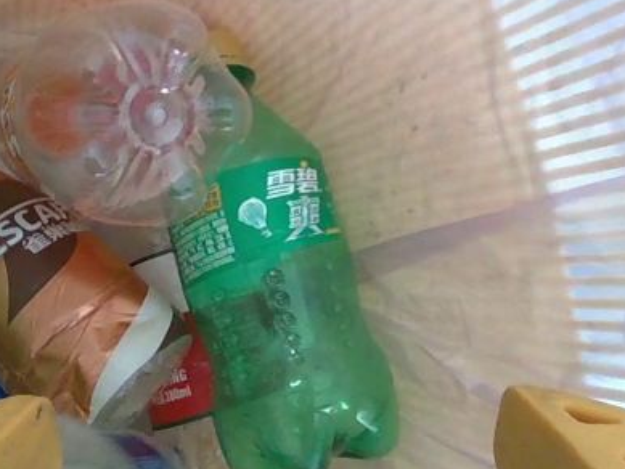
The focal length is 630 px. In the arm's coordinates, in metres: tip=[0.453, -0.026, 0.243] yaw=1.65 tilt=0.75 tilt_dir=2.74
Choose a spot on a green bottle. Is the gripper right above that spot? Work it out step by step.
Green bottle: at (281, 305)
Where the gripper would land: (128, 360)
Offset right in the picture: about 0.043 m
Offset up in the picture: about 0.017 m
Picture right, in the arm's axes = (cos(yaw), sin(yaw)) = (cos(1.65), sin(1.65)) = (-0.079, 0.997)
Picture up, in the arm's axes = (-sin(yaw), cos(yaw)) = (-0.997, -0.079)
Move = offset right * picture right + offset up * picture up = 0.043 * (-0.079, 0.997) + 0.017 * (-0.997, -0.079) = (-0.020, 0.042) m
New position = tip + move = (0.453, -0.026) + (-0.020, 0.042) = (0.433, 0.016) m
Length of the move = sqrt((-0.020)^2 + 0.042^2) = 0.047 m
Lined up (within 0.02 m)? 0.047 >= 0.02, so no
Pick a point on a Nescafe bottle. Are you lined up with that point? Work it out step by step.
Nescafe bottle: at (32, 277)
Where the gripper would land: (128, 360)
Offset right in the picture: about -0.030 m
Offset up in the picture: about 0.025 m
Picture right, in the arm's axes = (cos(yaw), sin(yaw)) = (cos(1.65), sin(1.65)) = (-0.079, 0.997)
Picture up, in the arm's axes = (-sin(yaw), cos(yaw)) = (-0.997, -0.079)
Move = offset right * picture right + offset up * picture up = -0.030 * (-0.079, 0.997) + 0.025 * (-0.997, -0.079) = (-0.023, -0.032) m
New position = tip + move = (0.453, -0.026) + (-0.023, -0.032) = (0.430, -0.058) m
Length of the move = sqrt((-0.023)^2 + (-0.032)^2) = 0.039 m
Lined up (within 0.02 m)? 0.039 >= 0.02, so no
